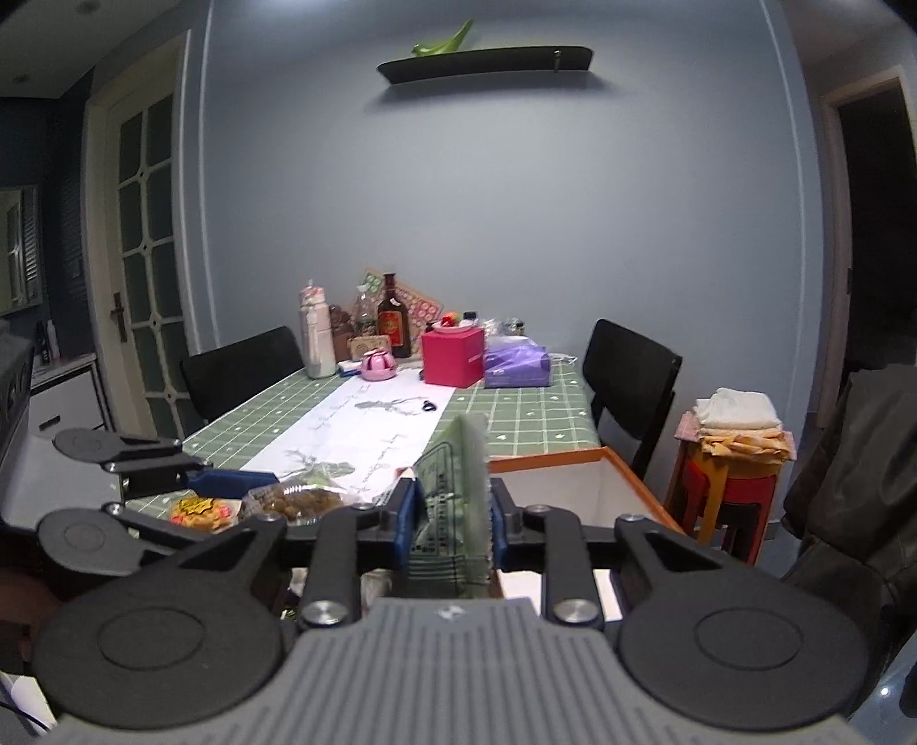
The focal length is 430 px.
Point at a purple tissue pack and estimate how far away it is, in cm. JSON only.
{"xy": [520, 365], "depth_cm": 94.4}
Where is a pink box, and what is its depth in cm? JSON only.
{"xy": [453, 358], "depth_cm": 97.7}
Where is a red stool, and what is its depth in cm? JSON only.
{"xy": [743, 510], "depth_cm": 90.2}
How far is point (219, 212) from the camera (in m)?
1.308
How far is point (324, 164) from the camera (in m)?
1.194
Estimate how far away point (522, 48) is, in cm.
85.4
